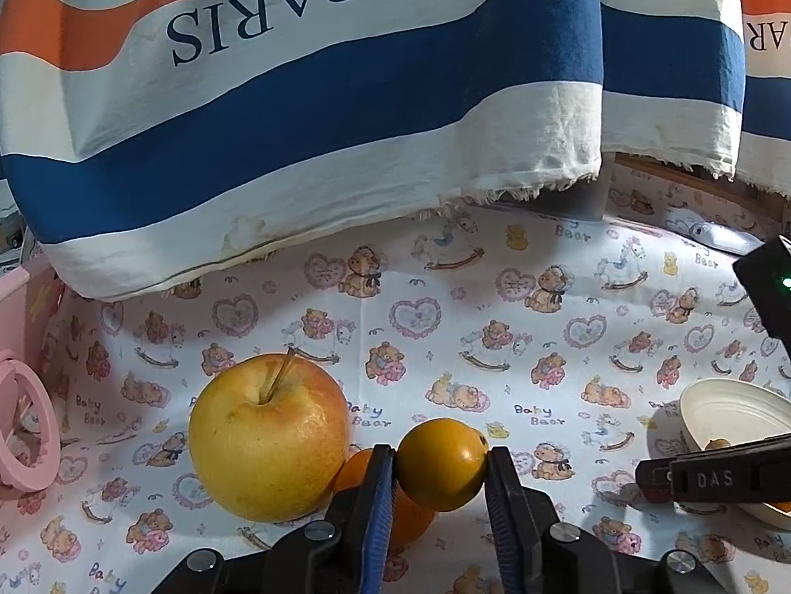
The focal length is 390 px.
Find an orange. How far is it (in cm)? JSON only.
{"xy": [439, 460], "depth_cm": 10.8}
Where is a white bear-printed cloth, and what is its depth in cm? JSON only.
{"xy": [564, 339], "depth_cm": 29.5}
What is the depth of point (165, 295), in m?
0.241
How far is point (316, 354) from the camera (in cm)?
28.6
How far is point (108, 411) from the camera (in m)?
0.254
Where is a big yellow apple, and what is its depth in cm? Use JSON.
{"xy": [265, 458], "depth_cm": 15.4}
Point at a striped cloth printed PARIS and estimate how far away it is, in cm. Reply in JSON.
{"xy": [190, 101], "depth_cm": 16.3}
